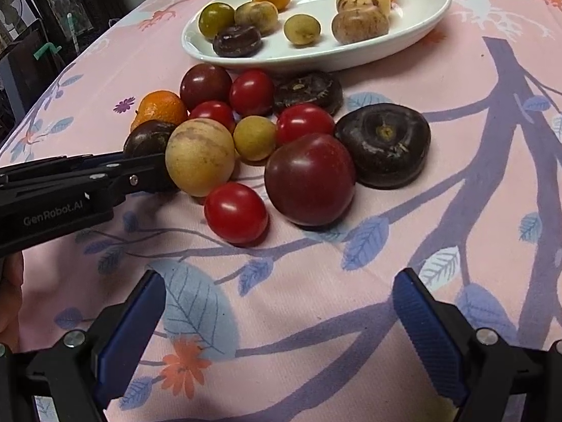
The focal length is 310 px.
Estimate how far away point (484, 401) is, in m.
0.045
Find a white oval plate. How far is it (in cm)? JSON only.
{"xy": [422, 2], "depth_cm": 23.4}
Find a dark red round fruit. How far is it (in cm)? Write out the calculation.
Position in the image: (311, 172)
Edges: (292, 141), (331, 222)
Apparent span = √((331 - 292)² + (222 - 141)²) = 90 px
Physical span ≈ 3.8 cm
Distance from the camera = focal length × physical span / apparent span = 310 × 3.8 / 90 = 13.1 cm
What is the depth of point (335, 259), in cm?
13.2
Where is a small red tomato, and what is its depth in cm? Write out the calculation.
Position in the image: (235, 213)
Edges: (214, 188), (258, 238)
Apparent span = √((258 - 214)² + (238 - 188)²) = 67 px
Physical span ≈ 3.1 cm
Distance from the camera = focal length × physical span / apparent span = 310 × 3.1 / 67 = 14.3 cm
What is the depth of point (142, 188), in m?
0.158
